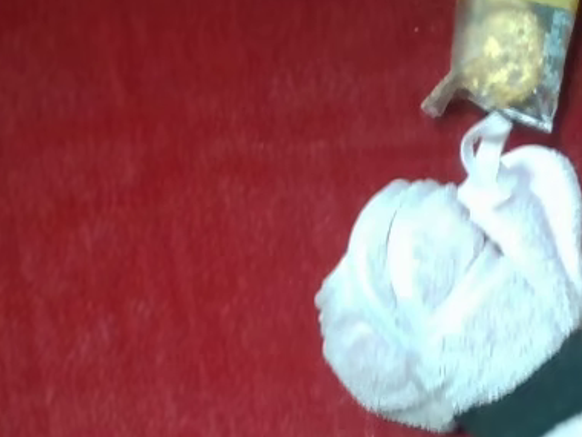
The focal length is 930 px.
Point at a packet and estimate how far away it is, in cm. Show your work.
Position in the image: (510, 26)
Endpoints: (456, 24), (566, 48)
Size in pixels = √((566 - 456)² + (48 - 24)²) = 113 px
Physical size ≈ 4.3 cm
Depth = focal length · physical size / size in pixels = 930 · 4.3 / 113 = 35.4 cm
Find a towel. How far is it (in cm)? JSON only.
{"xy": [510, 400], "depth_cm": 30.7}
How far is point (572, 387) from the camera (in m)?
0.31
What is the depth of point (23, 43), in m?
0.39
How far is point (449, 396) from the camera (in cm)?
31.2
